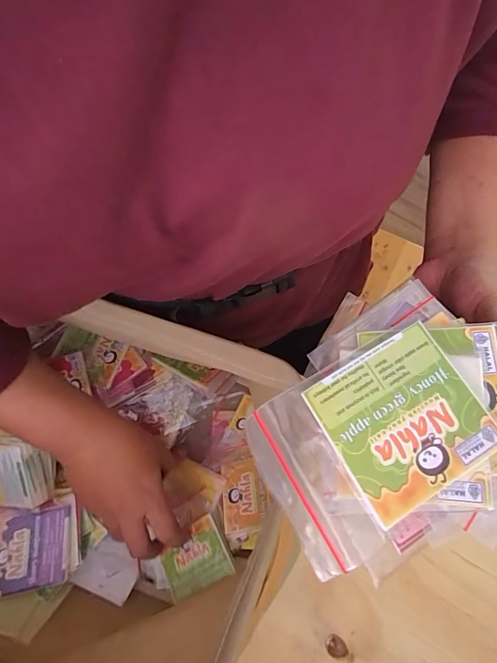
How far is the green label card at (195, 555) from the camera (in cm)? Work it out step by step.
Endpoints: (163, 572), (224, 541)
Actual size ≈ 6.4 cm
Size in the image = √((224 - 163)² + (572 - 541)²) = 68 px
Focal length ≈ 380 px
Depth = focal length × actual size / size in the image = 380 × 6.4 / 68 = 35.8 cm
